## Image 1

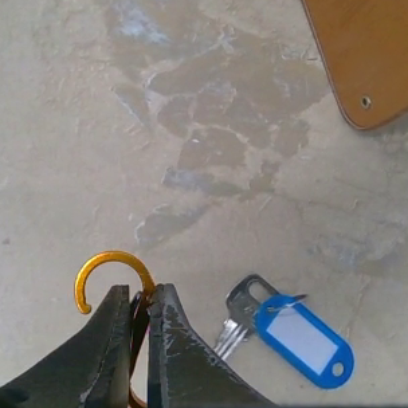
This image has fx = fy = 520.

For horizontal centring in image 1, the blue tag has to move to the left.
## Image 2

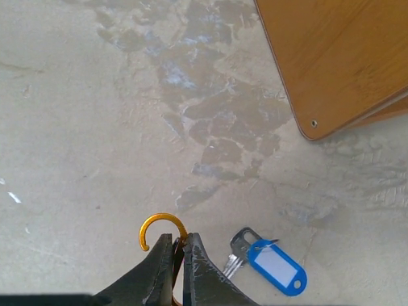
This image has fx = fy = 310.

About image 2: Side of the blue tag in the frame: right.
